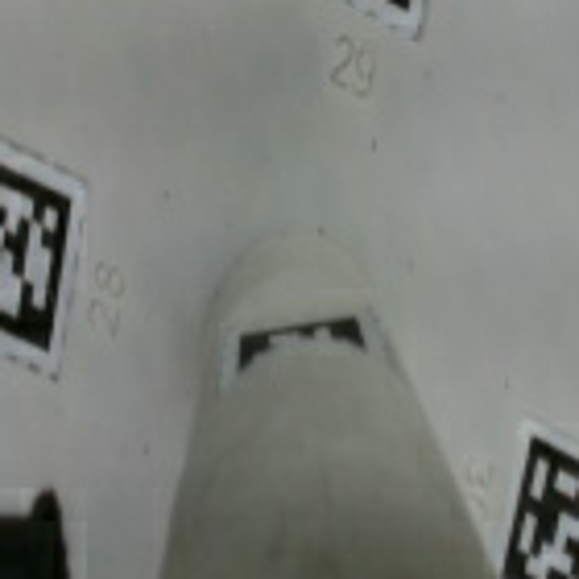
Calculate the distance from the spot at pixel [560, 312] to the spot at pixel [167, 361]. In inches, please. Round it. 3 inches
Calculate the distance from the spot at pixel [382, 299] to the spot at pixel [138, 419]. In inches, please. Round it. 2 inches
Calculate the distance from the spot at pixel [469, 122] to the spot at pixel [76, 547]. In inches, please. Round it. 4 inches
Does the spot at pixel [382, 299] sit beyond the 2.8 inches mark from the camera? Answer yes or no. Yes
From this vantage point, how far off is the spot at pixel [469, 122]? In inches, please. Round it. 6 inches
